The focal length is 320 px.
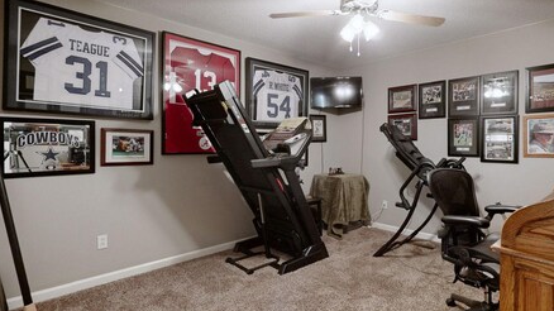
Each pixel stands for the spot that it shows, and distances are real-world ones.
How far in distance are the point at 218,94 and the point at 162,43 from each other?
120cm

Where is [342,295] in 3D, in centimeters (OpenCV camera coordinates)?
(55, 114, 257)

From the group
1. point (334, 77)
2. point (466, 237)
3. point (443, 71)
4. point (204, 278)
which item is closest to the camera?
point (466, 237)

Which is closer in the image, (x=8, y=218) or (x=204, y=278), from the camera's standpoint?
(x=8, y=218)

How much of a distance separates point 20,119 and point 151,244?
4.88ft

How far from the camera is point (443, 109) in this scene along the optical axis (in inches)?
144

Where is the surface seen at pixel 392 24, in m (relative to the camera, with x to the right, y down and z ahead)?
(1.23, -1.38, 3.12)

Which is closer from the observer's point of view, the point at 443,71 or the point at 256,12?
the point at 256,12

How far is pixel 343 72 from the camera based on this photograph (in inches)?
193

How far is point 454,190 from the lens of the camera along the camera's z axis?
229 centimetres

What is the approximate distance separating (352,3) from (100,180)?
2612 millimetres

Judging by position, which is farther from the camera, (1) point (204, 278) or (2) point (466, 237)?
(1) point (204, 278)

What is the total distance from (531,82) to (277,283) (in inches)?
127

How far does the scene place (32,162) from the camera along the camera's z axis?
2.78 meters

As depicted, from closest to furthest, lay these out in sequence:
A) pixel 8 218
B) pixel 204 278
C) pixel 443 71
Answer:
1. pixel 8 218
2. pixel 204 278
3. pixel 443 71

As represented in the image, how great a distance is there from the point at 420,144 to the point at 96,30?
3.71 m

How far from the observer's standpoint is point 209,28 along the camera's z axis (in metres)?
3.54

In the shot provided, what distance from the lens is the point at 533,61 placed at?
288 centimetres

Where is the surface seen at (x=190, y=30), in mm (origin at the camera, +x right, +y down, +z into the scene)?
(-893, -1345, 3514)

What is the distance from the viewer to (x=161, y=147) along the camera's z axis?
339 centimetres

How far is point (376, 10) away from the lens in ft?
7.69

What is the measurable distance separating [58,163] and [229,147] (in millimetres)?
1343

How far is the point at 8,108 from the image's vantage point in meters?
2.68
